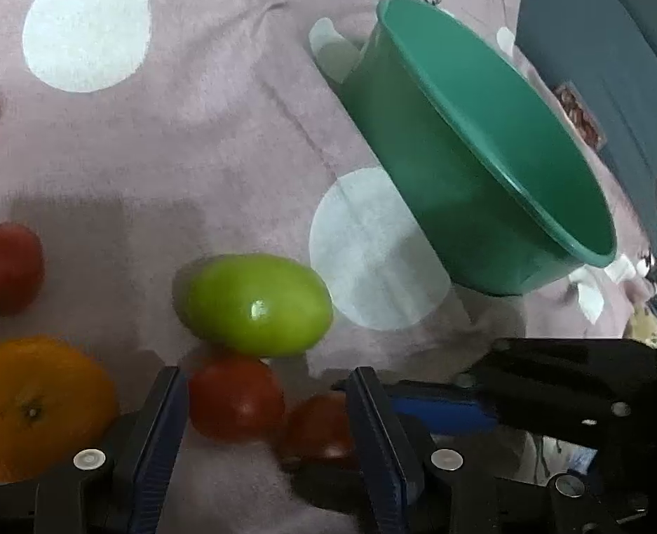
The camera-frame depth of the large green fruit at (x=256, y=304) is 132 millimeters.
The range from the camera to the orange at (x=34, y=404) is 78 millimeters.
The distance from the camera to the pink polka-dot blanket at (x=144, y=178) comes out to 161 millimeters.
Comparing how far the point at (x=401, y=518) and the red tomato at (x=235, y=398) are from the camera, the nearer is the point at (x=401, y=518).
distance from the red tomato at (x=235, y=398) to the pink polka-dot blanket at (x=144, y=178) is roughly 98 millimeters
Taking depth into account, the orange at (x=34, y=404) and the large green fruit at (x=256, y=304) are 72 millimeters apart.
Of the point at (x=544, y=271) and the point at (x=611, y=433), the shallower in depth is the point at (x=611, y=433).
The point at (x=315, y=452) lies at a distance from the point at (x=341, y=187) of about 113 millimeters.
